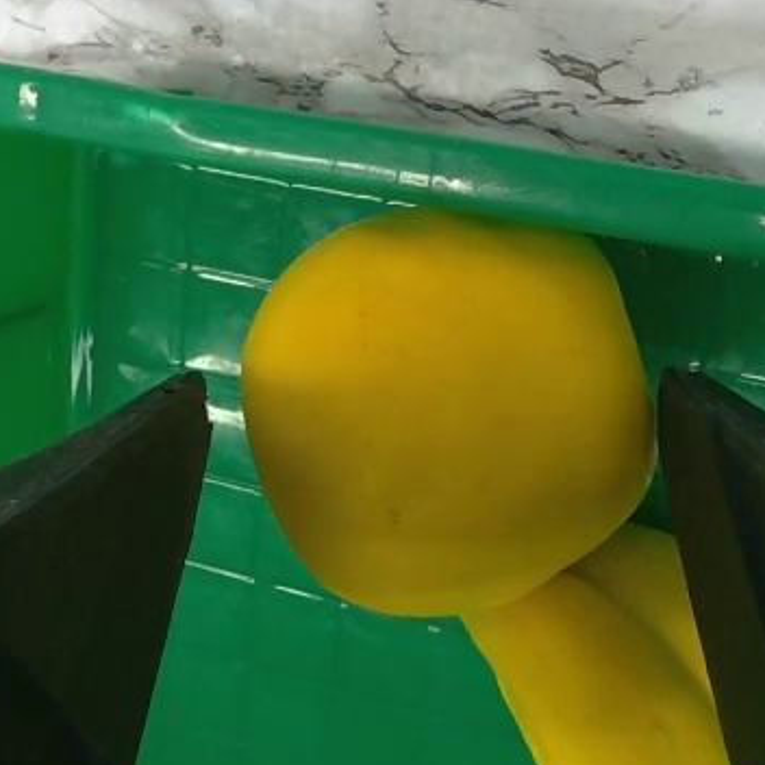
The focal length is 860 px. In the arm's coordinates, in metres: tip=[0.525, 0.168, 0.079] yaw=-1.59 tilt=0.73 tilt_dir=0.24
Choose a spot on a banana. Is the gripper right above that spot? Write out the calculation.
Banana: pixel (616, 718)
Where the gripper would land: (436, 391)
Error right in the picture: about 0.032 m
Error up in the picture: about -0.057 m
Picture right, in the arm's axes = (cos(yaw), sin(yaw)) = (cos(-1.59), sin(-1.59)) = (-0.019, -1.000)
Picture up, in the arm's axes = (-sin(yaw), cos(yaw)) = (1.000, -0.019)
Move = error right * picture right + error up * picture up = 0.032 * (-0.019, -1.000) + (-0.057) * (1.000, -0.019) = (-0.058, -0.031) m
Target = tip + move = (0.525, 0.168) + (-0.058, -0.031) = (0.467, 0.137) m
Length of the move = sqrt((-0.058)^2 + (-0.031)^2) = 0.066 m
Lined up (within 0.02 m)? 0.066 >= 0.02, so no
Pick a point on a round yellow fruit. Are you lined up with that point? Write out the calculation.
Round yellow fruit: pixel (446, 383)
Where the gripper would land: (436, 391)
Error right in the picture: about 0.007 m
Error up in the picture: about 0.007 m
Picture right, in the arm's axes = (cos(yaw), sin(yaw)) = (cos(-1.59), sin(-1.59)) = (-0.019, -1.000)
Picture up, in the arm's axes = (-sin(yaw), cos(yaw)) = (1.000, -0.019)
Move = error right * picture right + error up * picture up = 0.007 * (-0.019, -1.000) + 0.007 * (1.000, -0.019) = (0.007, -0.007) m
Target = tip + move = (0.525, 0.168) + (0.007, -0.007) = (0.532, 0.161) m
Length of the move = sqrt(0.007^2 + (-0.007)^2) = 0.010 m
Lined up (within 0.02 m)? 0.010 < 0.02, so yes
